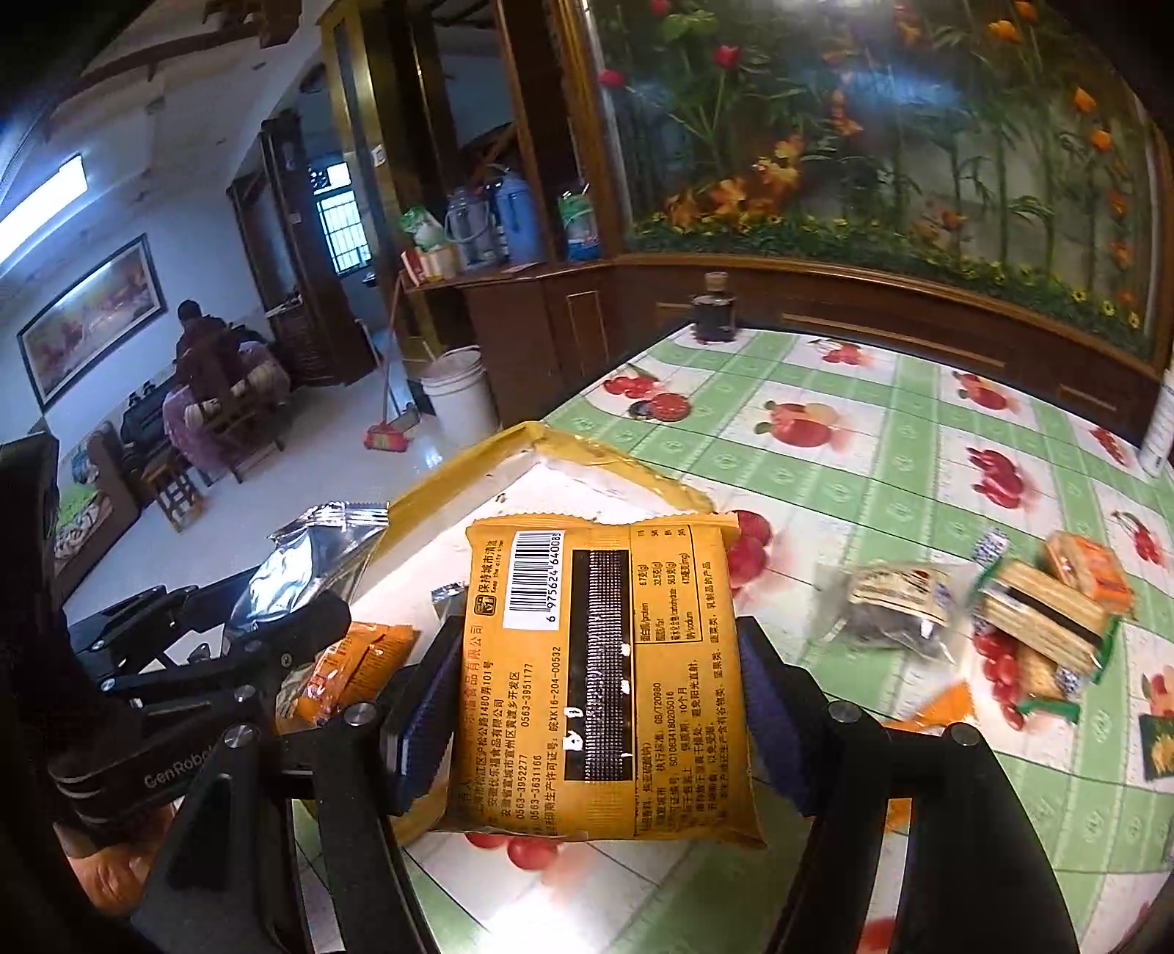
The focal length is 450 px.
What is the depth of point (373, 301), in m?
3.532
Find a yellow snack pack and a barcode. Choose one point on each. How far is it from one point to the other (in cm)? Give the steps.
Yellow snack pack: pixel (601, 697), depth ≈ 9.5 cm
Barcode: pixel (536, 558), depth ≈ 11.6 cm
Gap in the image plane ≈ 3.4 cm
Depth gap = 11.6 − 9.5 = 2.1 cm
Total distance = √(gap in the image plane² + depth gap²) = √(3.4² + 2.1²) = 4.0 cm
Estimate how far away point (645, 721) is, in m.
0.092
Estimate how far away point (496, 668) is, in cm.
9.9
